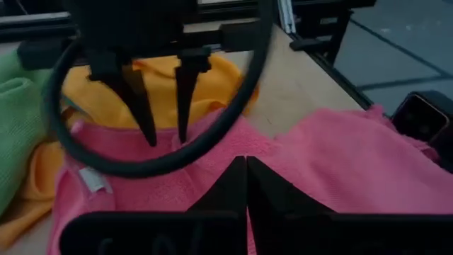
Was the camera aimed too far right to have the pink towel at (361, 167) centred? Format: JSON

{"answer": "no"}

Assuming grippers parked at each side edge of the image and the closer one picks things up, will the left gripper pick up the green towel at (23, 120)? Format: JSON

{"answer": "yes"}

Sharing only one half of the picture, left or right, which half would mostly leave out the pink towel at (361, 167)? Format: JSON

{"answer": "left"}

